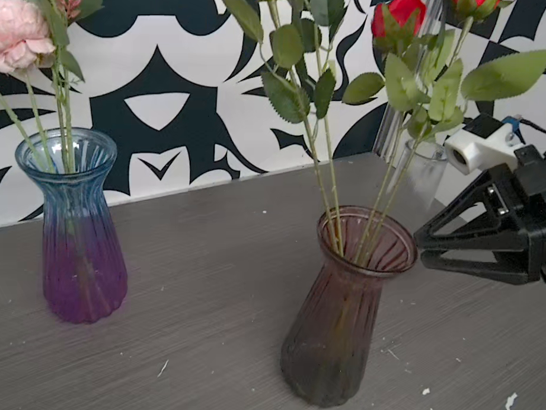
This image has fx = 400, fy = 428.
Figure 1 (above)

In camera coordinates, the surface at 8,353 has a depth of 0.45 meters.
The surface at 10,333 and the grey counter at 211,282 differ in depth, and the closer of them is the surface at 10,333.
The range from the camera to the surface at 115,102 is 0.65 meters.
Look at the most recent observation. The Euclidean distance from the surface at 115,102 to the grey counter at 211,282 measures 0.32 meters.
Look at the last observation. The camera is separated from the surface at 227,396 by 0.46 meters.
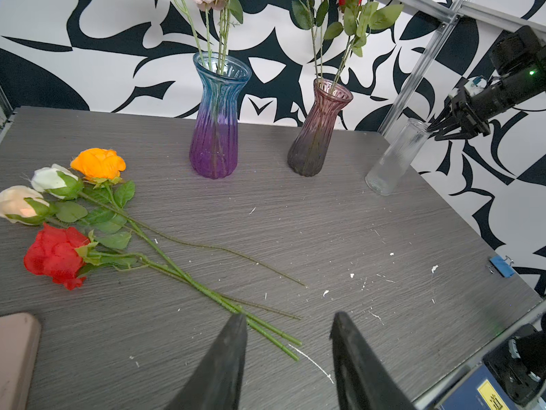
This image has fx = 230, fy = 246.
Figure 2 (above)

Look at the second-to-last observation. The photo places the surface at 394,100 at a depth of 0.42 meters.
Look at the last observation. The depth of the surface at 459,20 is 0.73 meters.
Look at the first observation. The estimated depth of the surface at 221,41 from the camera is 0.71 meters.
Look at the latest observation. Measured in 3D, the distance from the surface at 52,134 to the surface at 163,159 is 0.21 meters.
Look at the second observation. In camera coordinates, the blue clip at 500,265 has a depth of 0.59 meters.
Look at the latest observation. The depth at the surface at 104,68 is 0.55 meters.
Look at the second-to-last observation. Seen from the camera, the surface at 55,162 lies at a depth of 0.43 meters.
